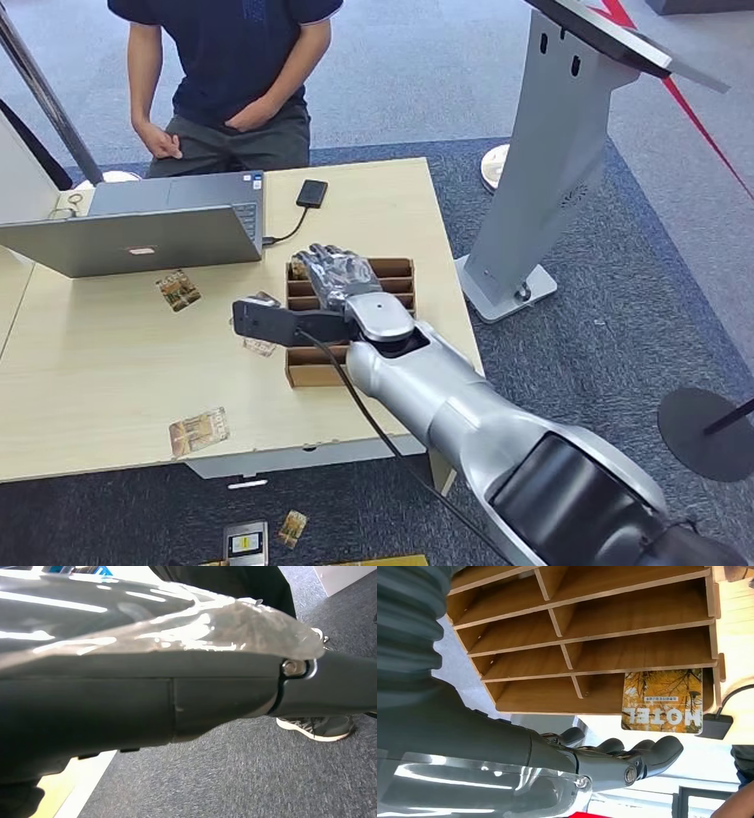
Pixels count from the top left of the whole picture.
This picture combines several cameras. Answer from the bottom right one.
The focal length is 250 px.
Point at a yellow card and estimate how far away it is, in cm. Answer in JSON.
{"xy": [662, 701], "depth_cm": 16.6}
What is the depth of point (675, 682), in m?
0.166
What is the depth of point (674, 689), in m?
0.165
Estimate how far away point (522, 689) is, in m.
0.234
